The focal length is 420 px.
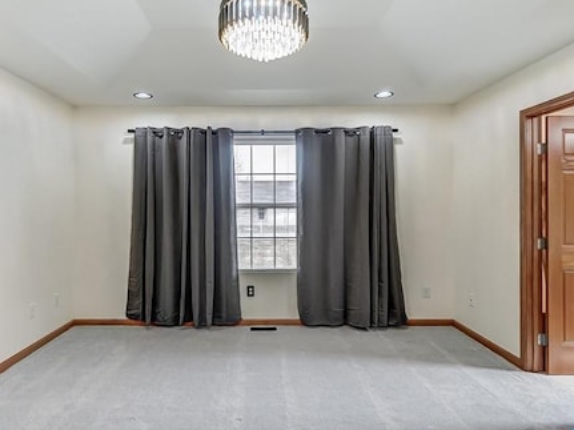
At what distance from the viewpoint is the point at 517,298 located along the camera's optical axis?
3.39m

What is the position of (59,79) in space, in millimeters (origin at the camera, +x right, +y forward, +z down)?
(-1889, 3336, -1125)

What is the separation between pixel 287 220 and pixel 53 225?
2306 millimetres

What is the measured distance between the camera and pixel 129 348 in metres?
3.62

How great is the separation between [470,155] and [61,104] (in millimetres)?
4033

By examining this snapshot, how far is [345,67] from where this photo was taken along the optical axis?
3.38 meters

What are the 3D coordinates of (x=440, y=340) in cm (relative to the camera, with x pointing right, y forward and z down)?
(142, 398, 116)

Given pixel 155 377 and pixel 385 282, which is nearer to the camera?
pixel 155 377

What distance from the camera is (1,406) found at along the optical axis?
8.30ft

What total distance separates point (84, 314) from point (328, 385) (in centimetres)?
277

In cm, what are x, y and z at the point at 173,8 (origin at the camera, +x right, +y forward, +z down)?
(-72, 257, -130)

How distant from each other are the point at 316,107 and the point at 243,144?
34.1 inches

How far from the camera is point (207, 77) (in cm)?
348

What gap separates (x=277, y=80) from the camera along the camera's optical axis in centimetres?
359

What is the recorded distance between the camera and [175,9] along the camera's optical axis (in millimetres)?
2586

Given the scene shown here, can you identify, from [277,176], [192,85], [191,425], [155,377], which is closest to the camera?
[191,425]

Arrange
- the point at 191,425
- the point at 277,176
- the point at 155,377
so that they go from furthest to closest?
the point at 277,176, the point at 155,377, the point at 191,425

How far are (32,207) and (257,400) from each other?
8.22ft

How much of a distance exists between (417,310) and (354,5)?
122 inches

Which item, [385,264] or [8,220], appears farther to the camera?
[385,264]

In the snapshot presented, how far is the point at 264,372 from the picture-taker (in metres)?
3.15

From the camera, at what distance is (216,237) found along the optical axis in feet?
13.8
